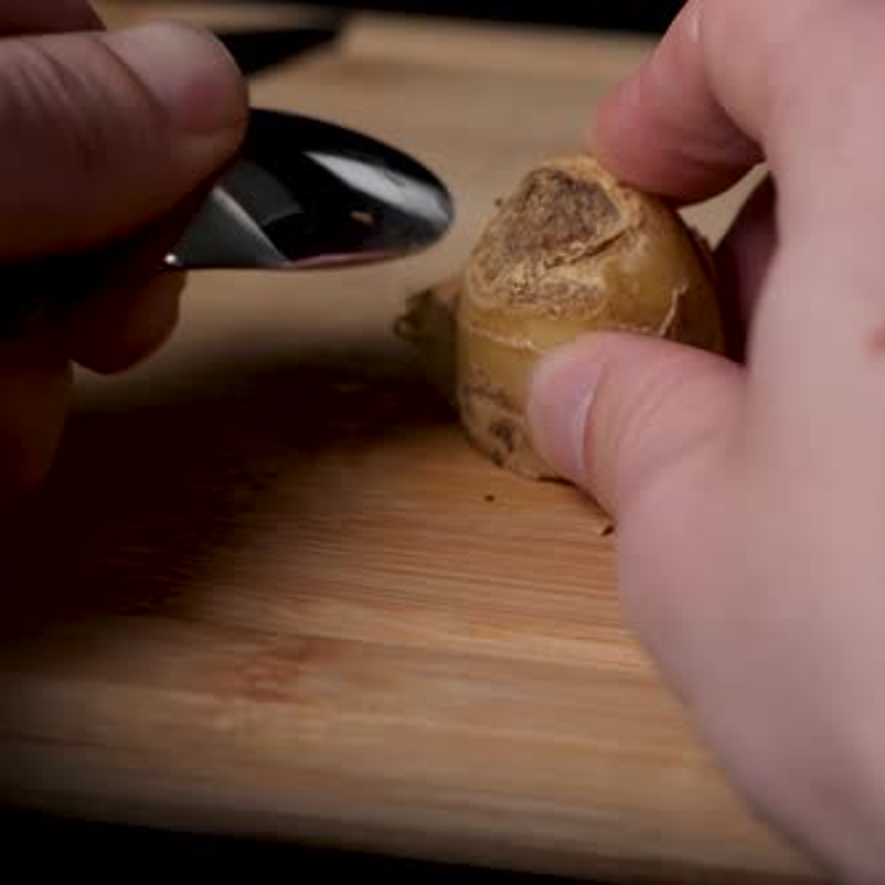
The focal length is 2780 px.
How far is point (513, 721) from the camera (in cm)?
30.1
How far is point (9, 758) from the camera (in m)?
0.296
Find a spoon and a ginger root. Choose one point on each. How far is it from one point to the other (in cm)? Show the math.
Spoon: at (313, 201), depth ≈ 35.3 cm
Ginger root: at (561, 294), depth ≈ 34.0 cm
Difference in the image plane ≈ 3.5 cm
Depth difference = 35.3 - 34.0 = 1.3 cm
Distance = √(difference in the image plane² + depth difference²) = √(3.5² + 1.3²) = 3.7 cm
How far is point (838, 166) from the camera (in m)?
0.278
